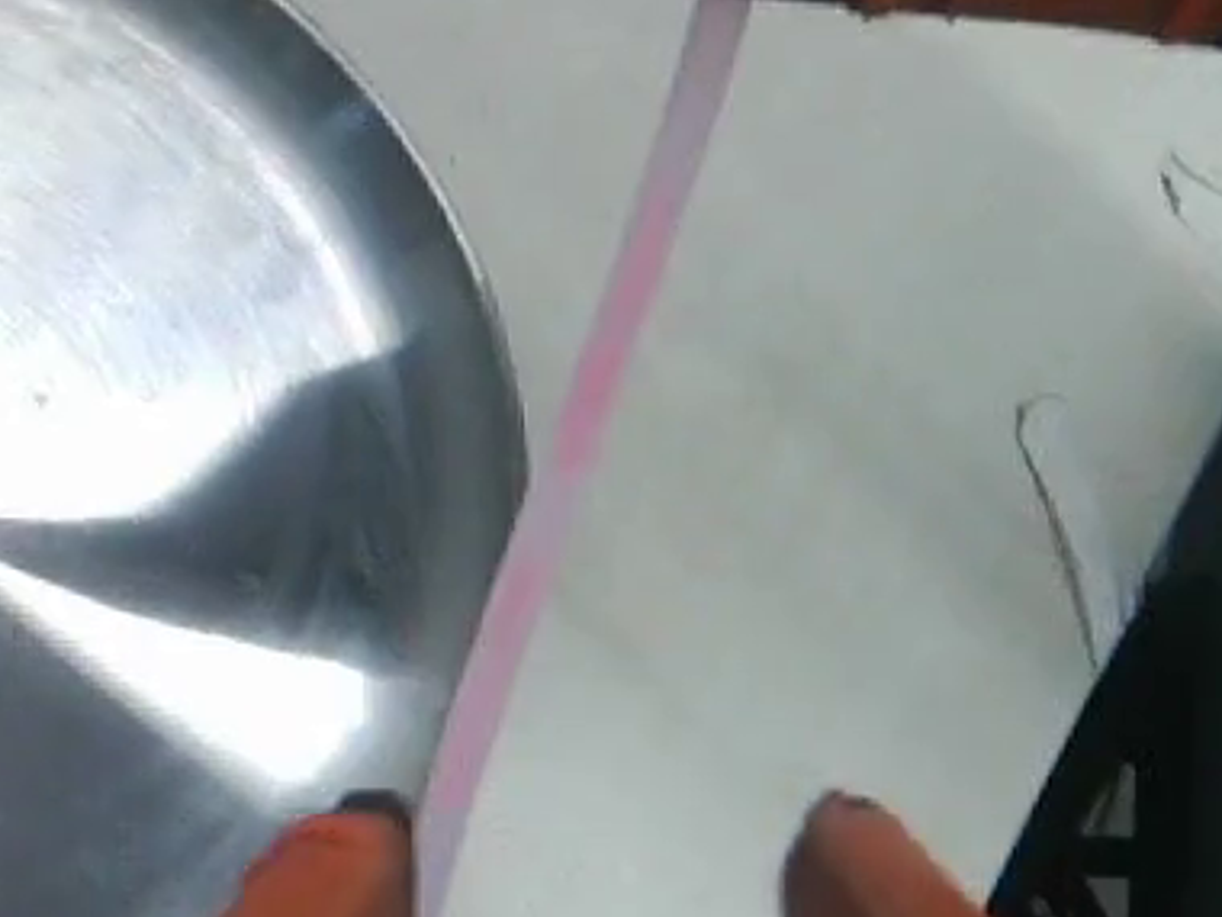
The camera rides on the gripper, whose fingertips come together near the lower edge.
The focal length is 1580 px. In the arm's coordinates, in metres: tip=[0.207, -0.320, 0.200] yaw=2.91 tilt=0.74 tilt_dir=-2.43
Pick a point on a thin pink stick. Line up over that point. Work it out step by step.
Thin pink stick: pixel (715, 33)
Going straight down, the gripper lands at: (88, 867)
Offset right in the image: about 0.137 m
Offset up in the image: about 0.202 m
Image right, in the arm's axes = (cos(yaw), sin(yaw)) = (cos(2.91), sin(2.91)) = (-0.973, 0.230)
Image up, in the arm's axes = (-sin(yaw), cos(yaw)) = (-0.230, -0.973)
Move = offset right * image right + offset up * image up = 0.137 * (-0.973, 0.230) + 0.202 * (-0.230, -0.973) = (-0.180, -0.165) m
Goal = tip + move = (0.207, -0.320) + (-0.180, -0.165) = (0.027, -0.485) m
Length of the move = sqrt((-0.180)^2 + (-0.165)^2) = 0.244 m
Lined up before the move (within 0.02 m)? 0.244 >= 0.02, so no
